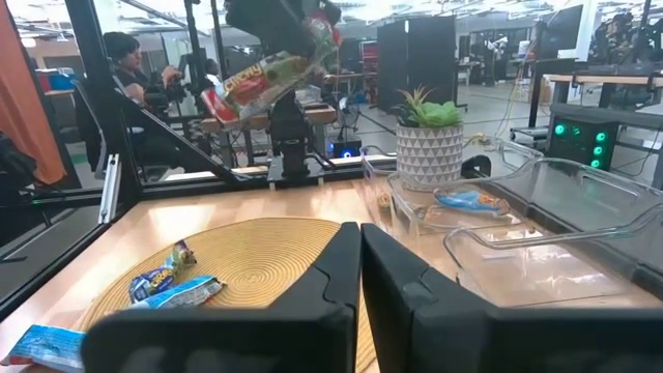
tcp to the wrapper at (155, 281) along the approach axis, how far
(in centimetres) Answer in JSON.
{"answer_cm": 21.1}
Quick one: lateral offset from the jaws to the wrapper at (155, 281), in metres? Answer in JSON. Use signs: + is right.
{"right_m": -0.204}
